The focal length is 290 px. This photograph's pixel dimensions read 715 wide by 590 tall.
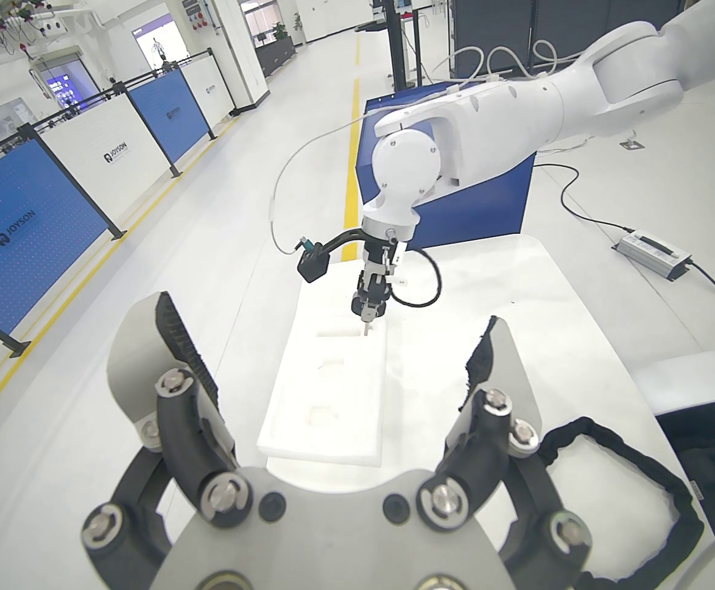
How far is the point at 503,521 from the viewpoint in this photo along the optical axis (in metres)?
0.364

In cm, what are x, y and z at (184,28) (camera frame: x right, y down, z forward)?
(-285.1, -443.0, 443.2)

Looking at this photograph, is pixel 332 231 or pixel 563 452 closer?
pixel 563 452

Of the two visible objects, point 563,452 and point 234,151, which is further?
point 234,151

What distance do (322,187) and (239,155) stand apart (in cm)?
193.1

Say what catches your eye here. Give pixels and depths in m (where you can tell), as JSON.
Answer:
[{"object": "blue cabinet", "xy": [483, 207], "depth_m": 0.769}, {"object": "chain", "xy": [626, 500]}]

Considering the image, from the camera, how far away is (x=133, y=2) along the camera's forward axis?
438.3cm

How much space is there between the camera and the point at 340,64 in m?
5.709

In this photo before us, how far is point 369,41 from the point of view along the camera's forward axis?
6.161 m

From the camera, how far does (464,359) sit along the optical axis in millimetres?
541

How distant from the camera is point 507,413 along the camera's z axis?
0.084 meters

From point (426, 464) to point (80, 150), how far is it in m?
3.883

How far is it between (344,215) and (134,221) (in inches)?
102.49

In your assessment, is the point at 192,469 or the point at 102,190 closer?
the point at 192,469

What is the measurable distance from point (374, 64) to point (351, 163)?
13.437 feet

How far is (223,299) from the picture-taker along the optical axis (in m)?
1.792

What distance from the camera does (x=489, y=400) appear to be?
3.38 inches

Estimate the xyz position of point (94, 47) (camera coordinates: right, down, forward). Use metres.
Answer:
(-4.680, -4.474, 4.515)
